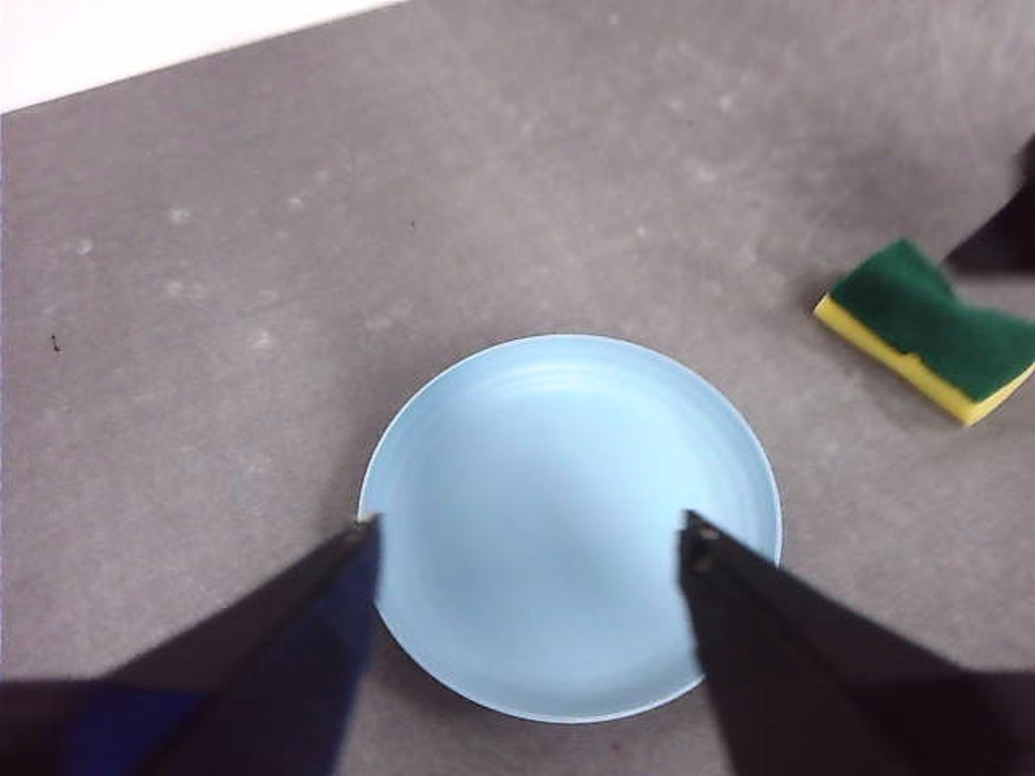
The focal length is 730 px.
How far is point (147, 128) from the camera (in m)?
0.58
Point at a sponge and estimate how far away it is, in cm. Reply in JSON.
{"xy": [896, 307], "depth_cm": 39.8}
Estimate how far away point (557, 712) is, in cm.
30.0
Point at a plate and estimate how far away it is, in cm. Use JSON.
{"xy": [534, 480], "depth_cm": 38.1}
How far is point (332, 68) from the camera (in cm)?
61.2
